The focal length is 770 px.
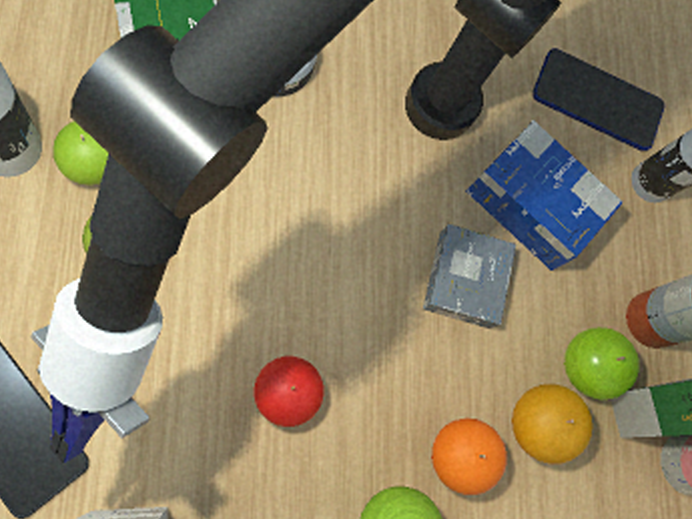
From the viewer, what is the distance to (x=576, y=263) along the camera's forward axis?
2.656 ft

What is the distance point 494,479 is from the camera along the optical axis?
0.686 metres

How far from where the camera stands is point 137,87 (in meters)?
0.320

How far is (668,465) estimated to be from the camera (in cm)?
75.3

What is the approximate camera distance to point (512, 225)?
0.789 metres

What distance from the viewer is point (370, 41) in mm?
832

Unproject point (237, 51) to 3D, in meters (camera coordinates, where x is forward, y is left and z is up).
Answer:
(0.320, 0.045, 0.088)

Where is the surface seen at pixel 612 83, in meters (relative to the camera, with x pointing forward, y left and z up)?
(0.863, -0.301, 0.200)

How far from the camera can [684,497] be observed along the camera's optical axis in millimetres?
768

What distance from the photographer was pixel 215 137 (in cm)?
32.1

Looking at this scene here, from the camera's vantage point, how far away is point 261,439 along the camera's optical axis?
711 millimetres
